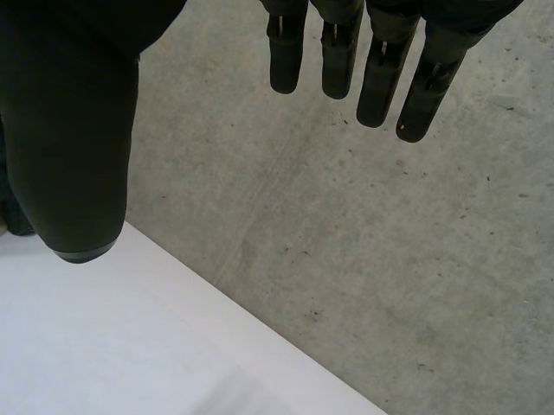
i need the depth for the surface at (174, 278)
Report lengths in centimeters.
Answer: 66.6
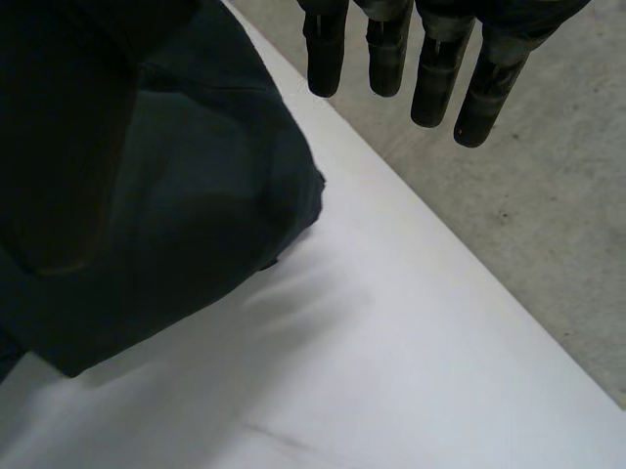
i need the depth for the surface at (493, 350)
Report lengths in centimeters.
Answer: 42.1
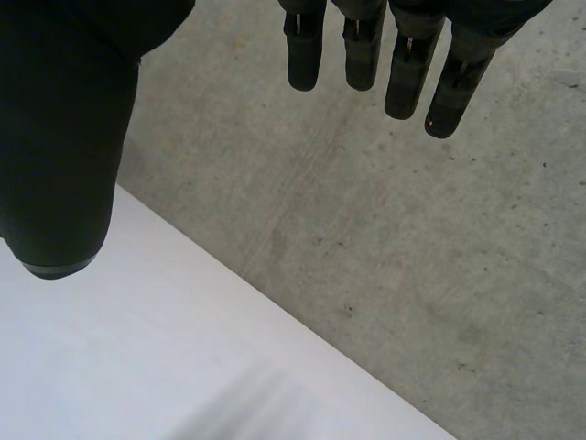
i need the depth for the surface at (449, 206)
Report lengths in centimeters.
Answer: 59.9
